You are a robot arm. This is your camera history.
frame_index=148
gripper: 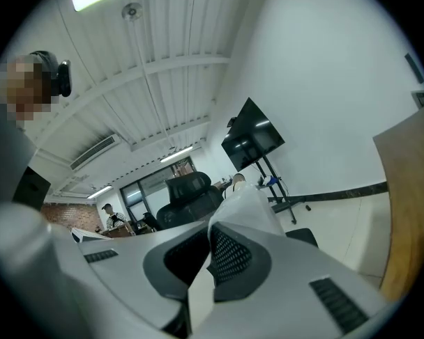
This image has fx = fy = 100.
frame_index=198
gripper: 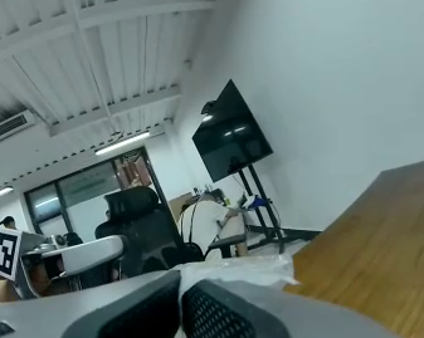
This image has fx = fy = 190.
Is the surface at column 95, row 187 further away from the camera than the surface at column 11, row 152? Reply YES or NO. YES
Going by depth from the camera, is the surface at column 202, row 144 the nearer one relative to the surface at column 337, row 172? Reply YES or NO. NO
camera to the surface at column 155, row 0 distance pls Approximately 4.5 feet
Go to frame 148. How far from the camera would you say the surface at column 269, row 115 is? Approximately 4.2 feet
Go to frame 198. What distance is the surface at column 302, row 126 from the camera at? Approximately 4.9 feet
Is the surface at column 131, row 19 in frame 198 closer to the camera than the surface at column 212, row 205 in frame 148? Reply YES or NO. NO
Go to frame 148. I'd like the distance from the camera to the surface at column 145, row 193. Approximately 11.4 feet
